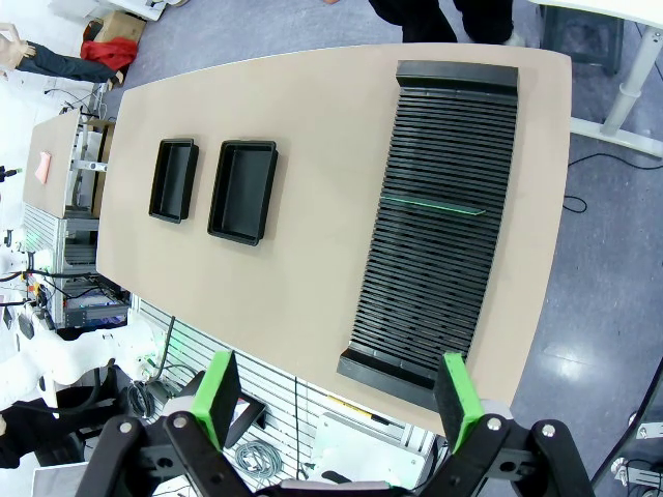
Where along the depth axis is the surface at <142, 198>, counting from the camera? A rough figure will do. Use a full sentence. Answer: The distance between the lens and the surface at <142, 198> is 90 cm.
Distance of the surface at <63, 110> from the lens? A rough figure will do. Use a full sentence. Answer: The scene depth at the surface at <63, 110> is 267 cm.
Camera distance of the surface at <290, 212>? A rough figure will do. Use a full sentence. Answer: Measured from the camera, the surface at <290, 212> is 65 cm away.
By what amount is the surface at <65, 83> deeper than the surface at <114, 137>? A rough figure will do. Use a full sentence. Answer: Seen from the camera, the surface at <65, 83> lies further off than the surface at <114, 137> by about 164 cm.
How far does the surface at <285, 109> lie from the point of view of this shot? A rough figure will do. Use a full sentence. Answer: The surface at <285, 109> appears at a camera distance of 65 cm.
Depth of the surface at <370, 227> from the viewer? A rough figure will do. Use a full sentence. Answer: Seen from the camera, the surface at <370, 227> lies at a depth of 57 cm.
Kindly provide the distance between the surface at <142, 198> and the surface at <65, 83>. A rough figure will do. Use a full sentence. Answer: Measured in 3D, the distance from the surface at <142, 198> to the surface at <65, 83> is 310 cm.
